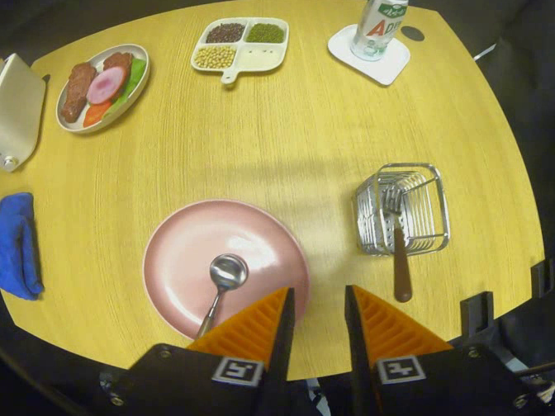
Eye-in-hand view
1. Checking: how far is the point at (262,34) from my camera right now?
38.6 cm.
2. Of the point at (543,125) and the point at (263,365), which one is farther from the camera?
The point at (543,125).
3. I want to know how far the point at (168,182) is from the camera.
33.5 cm.
4. What's the camera depth reading for the point at (471,101)?
37.7 cm.
5. What's the camera's distance to the point at (477,202)?
32.9 cm.
6. How far does the point at (502,19) lie from the point of view of this shot?
38.1 cm.
